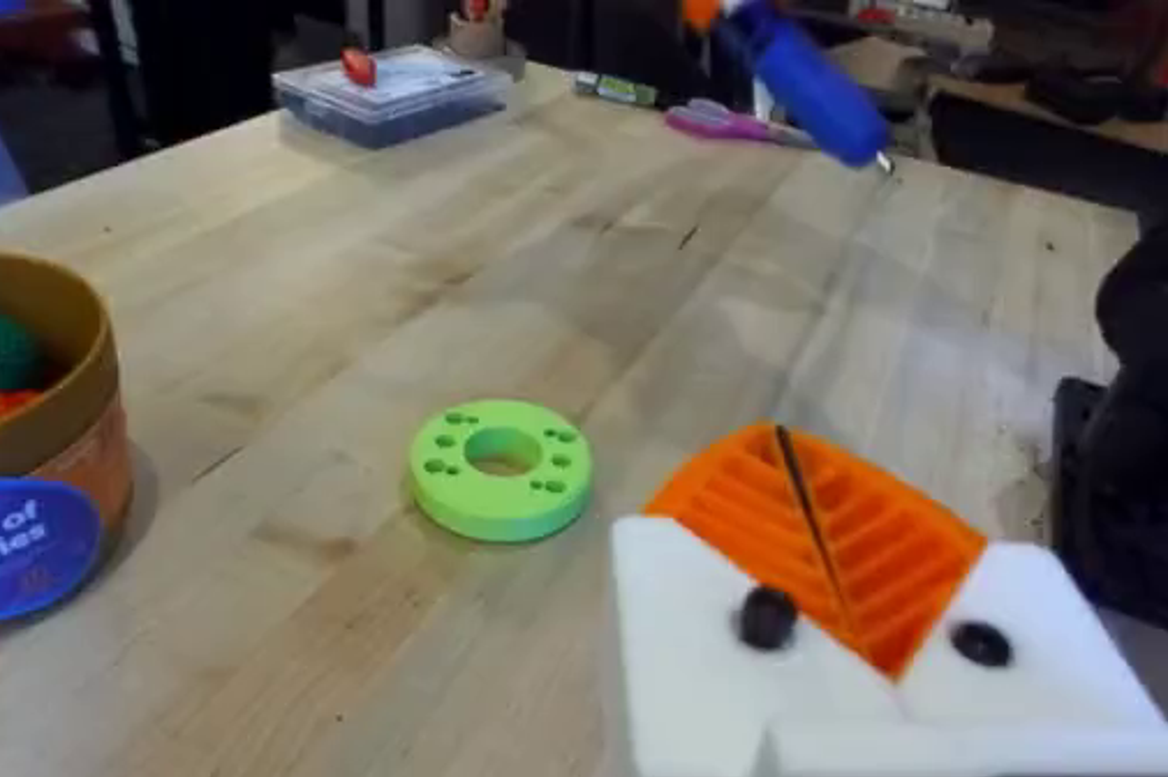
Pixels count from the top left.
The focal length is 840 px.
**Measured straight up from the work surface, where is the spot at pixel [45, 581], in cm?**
2.1 cm

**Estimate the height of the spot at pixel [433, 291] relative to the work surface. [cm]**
0.0 cm

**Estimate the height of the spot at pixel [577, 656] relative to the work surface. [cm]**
0.0 cm

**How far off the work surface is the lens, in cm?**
28.3 cm

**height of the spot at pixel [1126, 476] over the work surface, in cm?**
3.2 cm

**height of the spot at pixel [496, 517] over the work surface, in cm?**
1.8 cm

